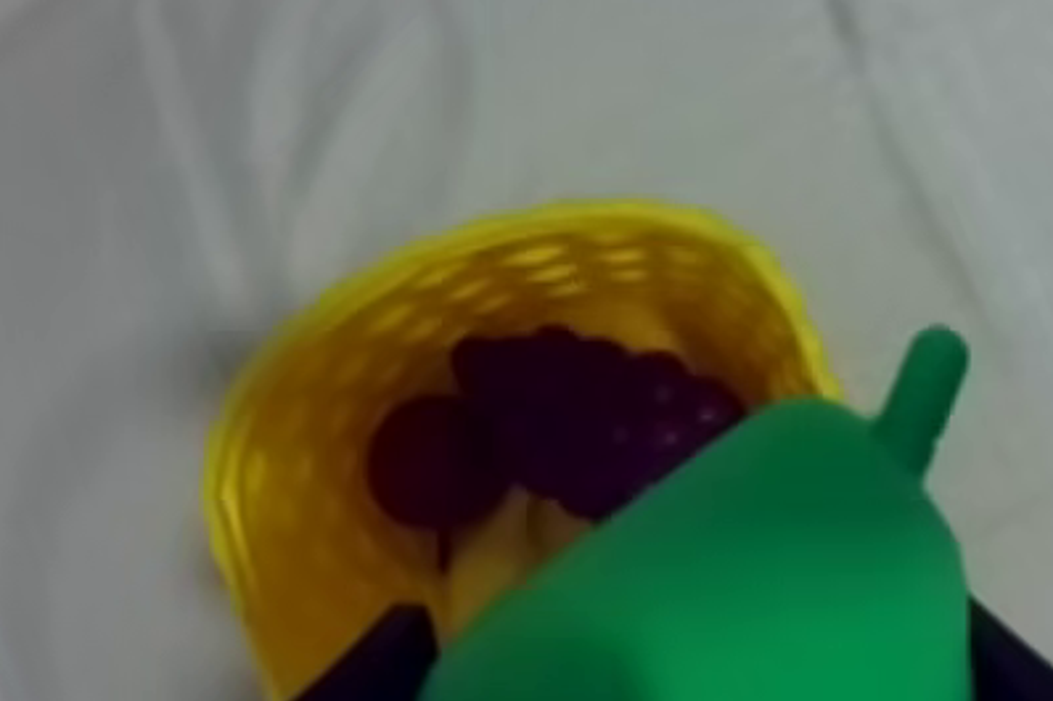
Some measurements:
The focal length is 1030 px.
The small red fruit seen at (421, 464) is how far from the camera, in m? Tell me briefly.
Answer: Roughly 0.349 m.
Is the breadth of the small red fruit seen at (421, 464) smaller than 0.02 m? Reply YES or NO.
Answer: NO
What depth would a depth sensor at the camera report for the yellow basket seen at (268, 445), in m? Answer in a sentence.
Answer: It's about 0.303 m away.
